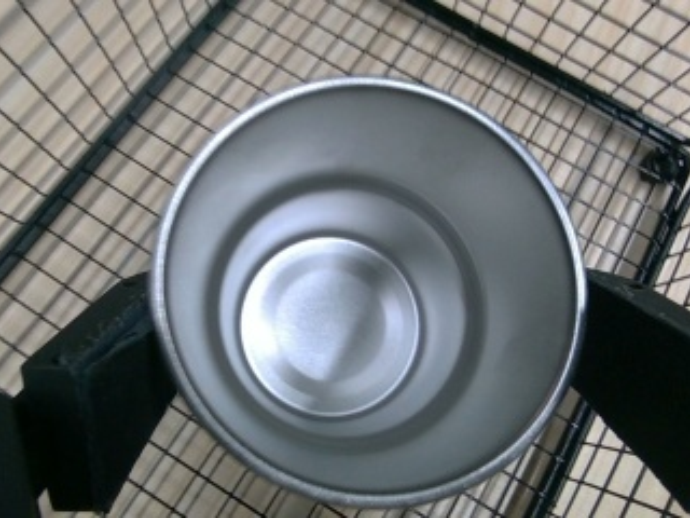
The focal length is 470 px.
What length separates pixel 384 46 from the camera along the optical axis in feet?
0.68

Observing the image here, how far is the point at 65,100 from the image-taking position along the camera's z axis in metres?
0.19

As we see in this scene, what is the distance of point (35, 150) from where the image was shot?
182 millimetres

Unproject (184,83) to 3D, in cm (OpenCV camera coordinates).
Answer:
(-6.8, -7.5, 19.5)

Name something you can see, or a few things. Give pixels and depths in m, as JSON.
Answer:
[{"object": "empty cup", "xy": [365, 292], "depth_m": 0.107}]

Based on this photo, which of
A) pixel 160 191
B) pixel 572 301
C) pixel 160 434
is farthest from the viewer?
pixel 160 191

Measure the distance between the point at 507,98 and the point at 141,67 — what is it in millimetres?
157

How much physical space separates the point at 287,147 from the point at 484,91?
14.7 cm

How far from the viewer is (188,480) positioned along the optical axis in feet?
0.52

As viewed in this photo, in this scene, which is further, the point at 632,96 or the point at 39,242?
the point at 632,96

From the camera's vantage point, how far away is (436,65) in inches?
8.07

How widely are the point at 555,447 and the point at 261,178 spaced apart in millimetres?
145

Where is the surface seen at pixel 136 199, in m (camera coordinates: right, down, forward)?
(-0.082, -0.023, 0.181)

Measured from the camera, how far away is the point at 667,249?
183mm

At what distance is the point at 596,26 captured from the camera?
0.721ft

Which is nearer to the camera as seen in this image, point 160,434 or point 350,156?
point 350,156

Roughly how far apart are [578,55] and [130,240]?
0.21 m

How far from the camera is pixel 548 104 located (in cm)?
20.0
